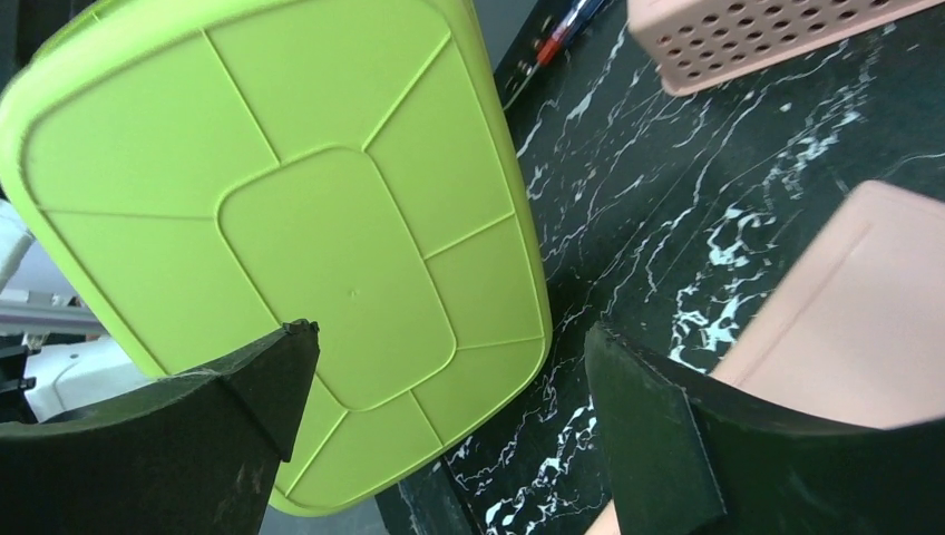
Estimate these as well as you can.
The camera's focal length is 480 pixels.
Give me the side offset to the smaller pink basket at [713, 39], measured from the fingertips.
16.7 cm right
What distance separates the smaller pink basket from the camera?
31.1 cm
